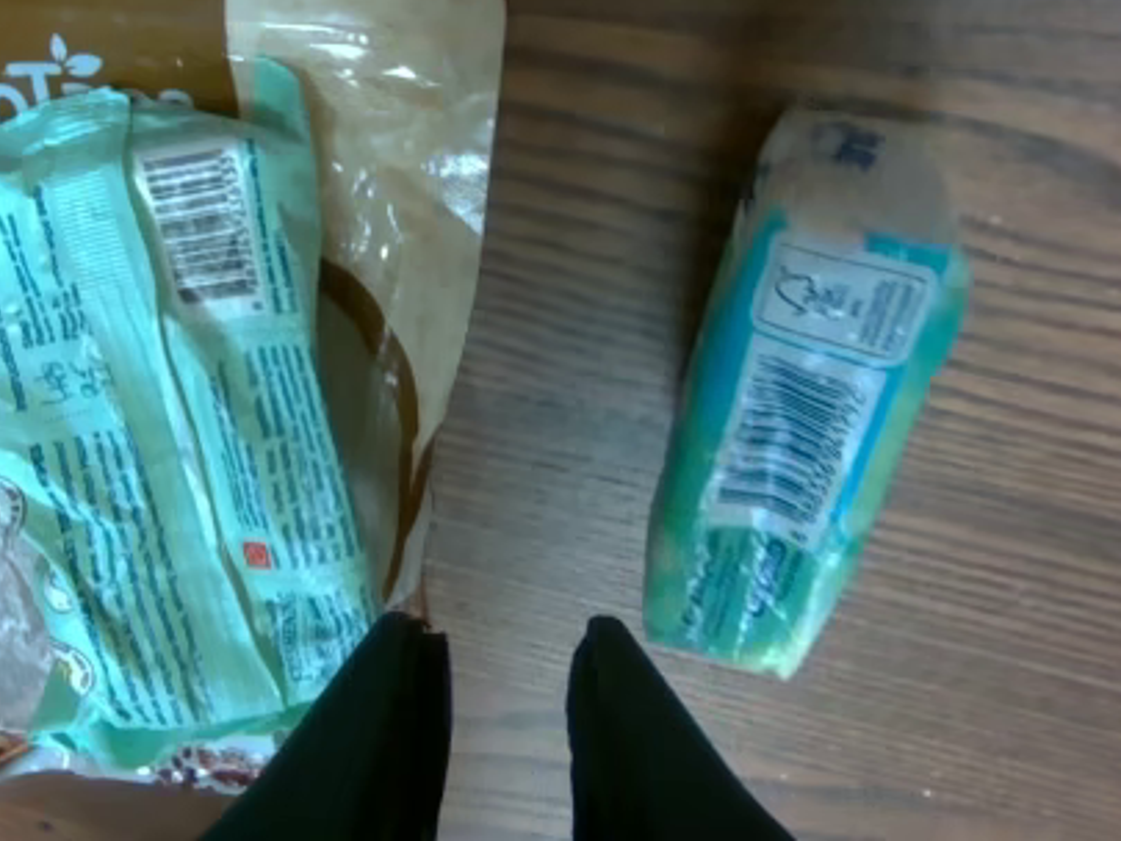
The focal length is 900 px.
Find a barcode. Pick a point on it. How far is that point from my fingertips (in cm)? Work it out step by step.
Where the fingertips would meet: pixel (480, 663), depth: about 9.5 cm
Barcode: pixel (195, 178), depth: about 14.0 cm
Ahead = object depth - fingertip depth = 14.0 - 9.5 = 4.5 cm
Right of the fingertips: about -4.5 cm
Down from the fingertips: about -6.0 cm
Straight-line distance = sqrt(ahead^2 + right^2 + down^2) = sqrt(4.5^2 + (-4.5)^2 + (-6.0)^2) = 8.7 cm
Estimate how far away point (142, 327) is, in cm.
14.2
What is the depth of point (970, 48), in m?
0.135
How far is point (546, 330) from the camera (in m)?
0.174
